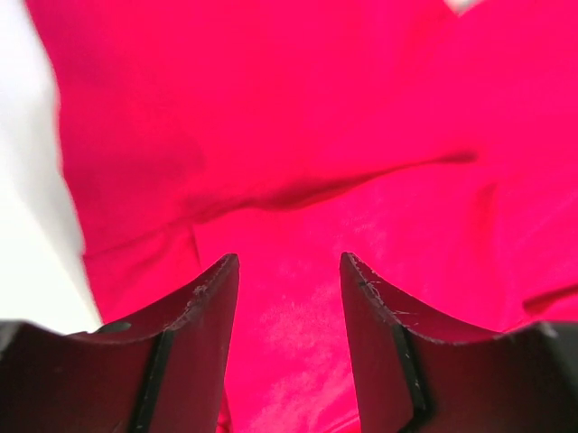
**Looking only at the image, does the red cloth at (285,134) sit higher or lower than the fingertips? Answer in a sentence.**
In the image, the red cloth at (285,134) appears higher than the fingertips.

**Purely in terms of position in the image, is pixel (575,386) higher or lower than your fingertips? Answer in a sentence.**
In the image, pixel (575,386) appears lower than the fingertips.

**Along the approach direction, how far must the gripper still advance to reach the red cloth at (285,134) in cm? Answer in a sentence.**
Looking down the gripper's axis, the fingertips are behind the red cloth by 6.6 cm.

